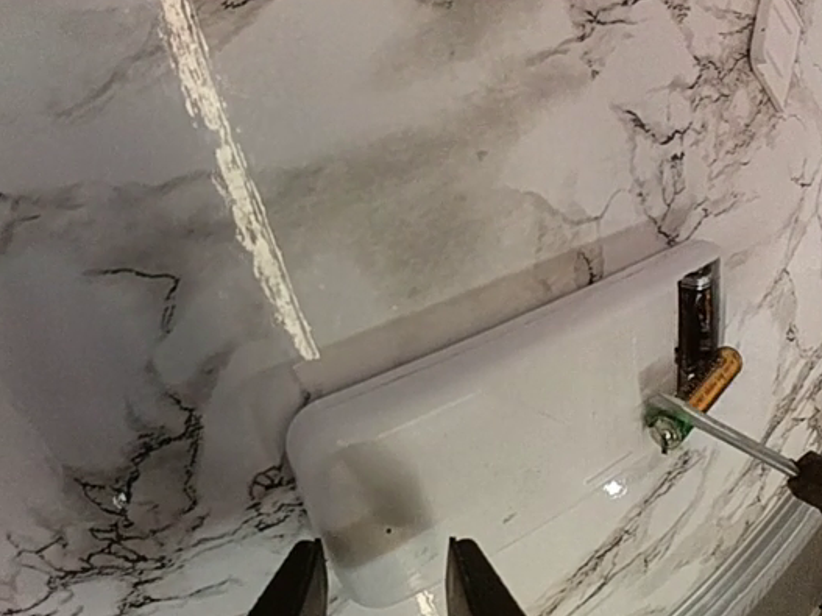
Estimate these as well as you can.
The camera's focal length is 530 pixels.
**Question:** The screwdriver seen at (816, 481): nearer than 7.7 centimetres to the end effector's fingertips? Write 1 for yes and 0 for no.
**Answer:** 0

